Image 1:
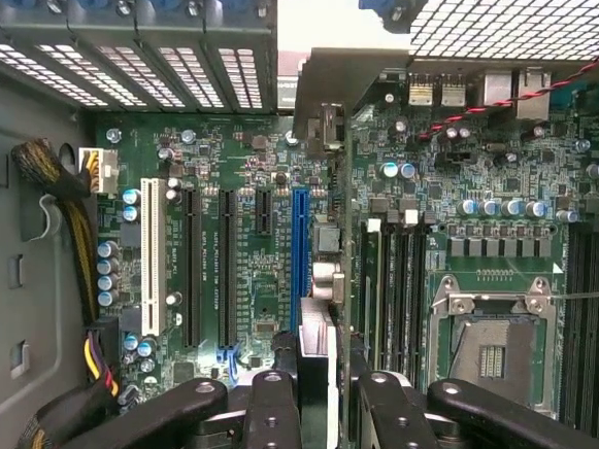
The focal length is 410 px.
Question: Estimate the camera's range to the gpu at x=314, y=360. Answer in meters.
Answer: 0.119 m or so.

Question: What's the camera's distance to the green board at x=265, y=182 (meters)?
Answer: That's 0.232 m.

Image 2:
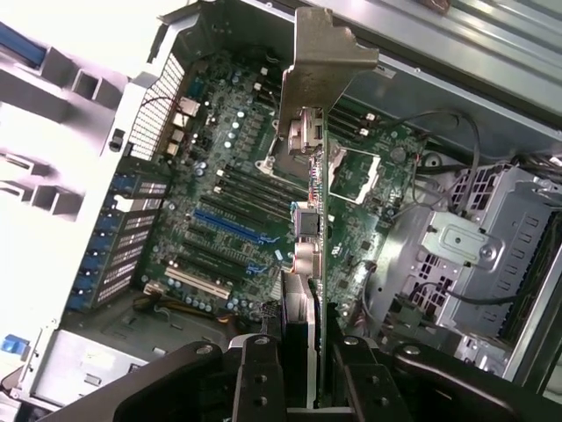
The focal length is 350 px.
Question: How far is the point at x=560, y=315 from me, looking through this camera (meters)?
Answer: About 0.315 m from the camera.

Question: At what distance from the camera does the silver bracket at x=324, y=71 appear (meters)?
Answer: About 0.104 m.

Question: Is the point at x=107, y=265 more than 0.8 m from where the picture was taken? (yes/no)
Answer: no

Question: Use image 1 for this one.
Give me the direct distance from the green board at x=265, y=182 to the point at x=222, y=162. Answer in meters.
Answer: Somewhere around 0.027 m.

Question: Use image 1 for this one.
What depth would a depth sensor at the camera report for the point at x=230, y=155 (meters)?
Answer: Maybe 0.231 m.

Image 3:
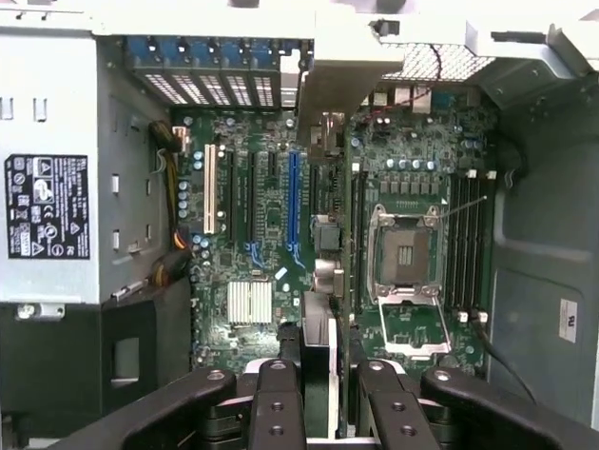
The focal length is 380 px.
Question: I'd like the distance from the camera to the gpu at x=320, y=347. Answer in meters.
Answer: The depth is 0.118 m.

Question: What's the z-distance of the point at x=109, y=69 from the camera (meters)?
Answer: 0.242 m, roughly.

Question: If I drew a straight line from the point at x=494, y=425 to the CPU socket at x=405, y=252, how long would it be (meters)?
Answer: Approximately 0.304 m.

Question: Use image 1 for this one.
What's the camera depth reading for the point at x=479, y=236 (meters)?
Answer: It's 0.239 m away.

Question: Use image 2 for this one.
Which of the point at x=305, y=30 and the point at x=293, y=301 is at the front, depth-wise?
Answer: The point at x=305, y=30 is the nearer one.

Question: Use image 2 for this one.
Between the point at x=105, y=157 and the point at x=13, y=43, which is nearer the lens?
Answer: The point at x=105, y=157, it seems.

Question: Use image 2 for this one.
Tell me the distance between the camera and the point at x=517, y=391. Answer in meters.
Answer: That's 0.081 m.

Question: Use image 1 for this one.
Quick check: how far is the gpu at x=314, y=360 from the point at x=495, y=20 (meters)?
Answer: That's roughly 0.146 m.

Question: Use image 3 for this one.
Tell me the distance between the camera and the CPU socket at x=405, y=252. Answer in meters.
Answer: Close to 0.383 m.

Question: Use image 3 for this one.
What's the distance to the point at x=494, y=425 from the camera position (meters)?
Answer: Around 0.086 m.

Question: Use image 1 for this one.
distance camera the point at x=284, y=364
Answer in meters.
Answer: About 0.122 m.

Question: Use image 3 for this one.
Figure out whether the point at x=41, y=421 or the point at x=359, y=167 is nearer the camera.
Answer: The point at x=41, y=421 is closer.

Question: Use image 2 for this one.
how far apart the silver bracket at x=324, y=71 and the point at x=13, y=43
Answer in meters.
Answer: Straight line: 0.424 m.

